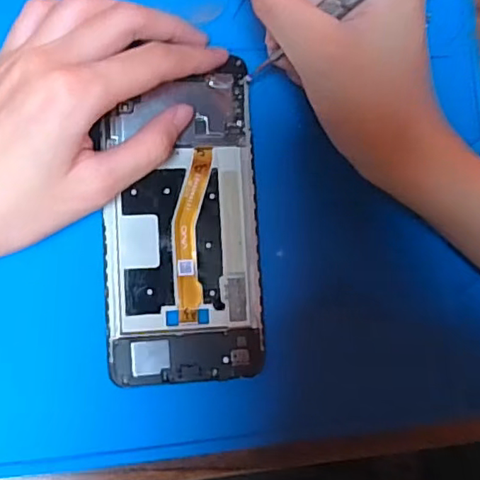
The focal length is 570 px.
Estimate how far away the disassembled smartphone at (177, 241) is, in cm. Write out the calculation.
Opposite edges: (169, 83), (187, 382)
True size across the line of sight: about 13.7 cm
Size in pixels = sqrt((187 - 169)^2 + (382 - 83)^2) = 300 px
Depth = focal length * true size / size in pixels = 570 * 13.7 / 300 = 26.0 cm
